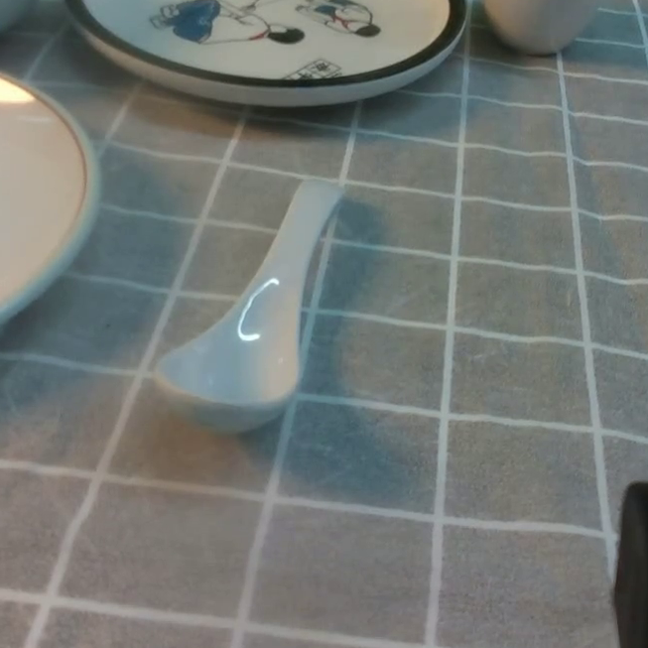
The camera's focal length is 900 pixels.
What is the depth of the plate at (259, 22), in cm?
39.6
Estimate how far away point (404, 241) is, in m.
0.339
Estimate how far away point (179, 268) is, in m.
0.315
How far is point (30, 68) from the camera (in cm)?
39.1
